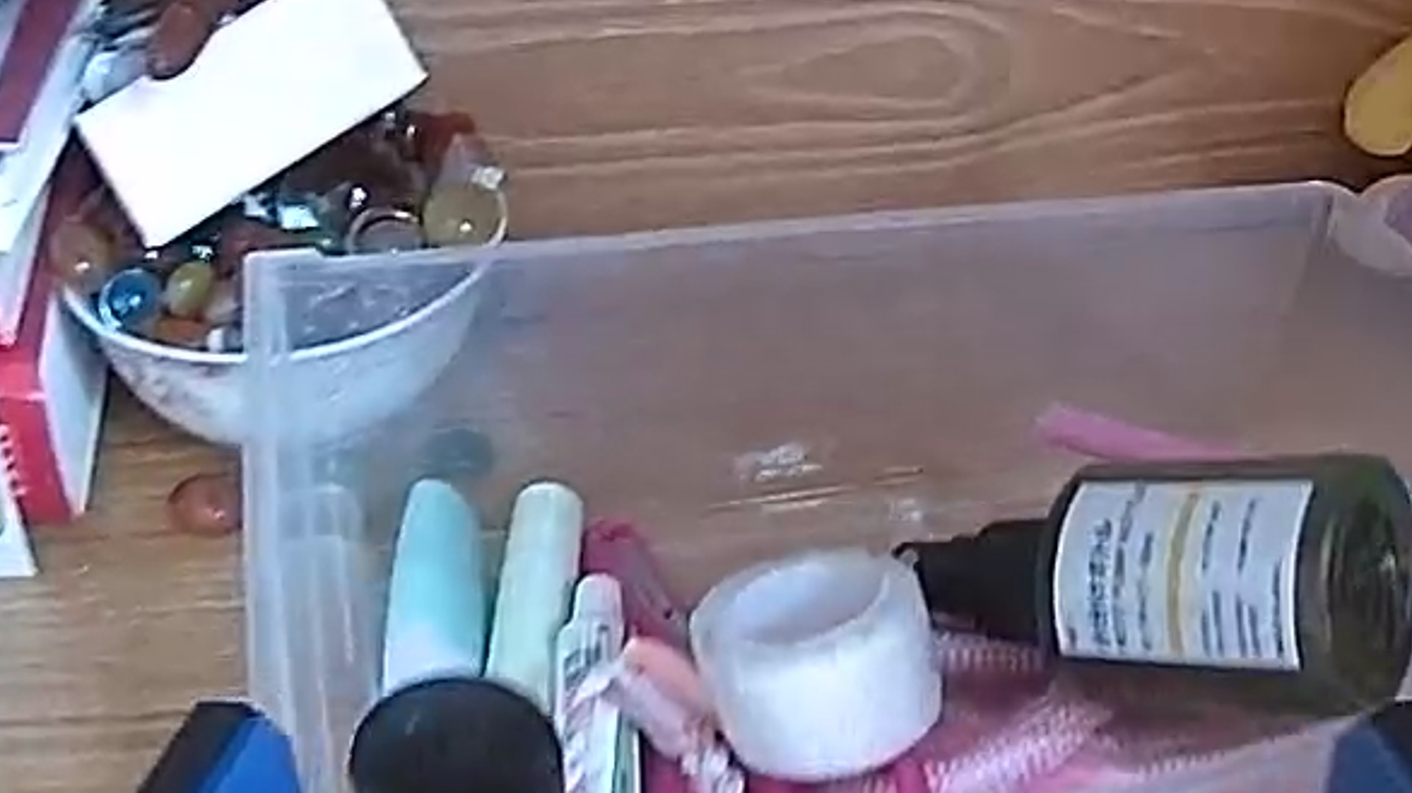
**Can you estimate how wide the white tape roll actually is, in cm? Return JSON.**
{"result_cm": 4}

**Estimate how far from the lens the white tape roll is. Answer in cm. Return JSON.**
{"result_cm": 23}

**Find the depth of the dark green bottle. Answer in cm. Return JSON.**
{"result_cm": 21}

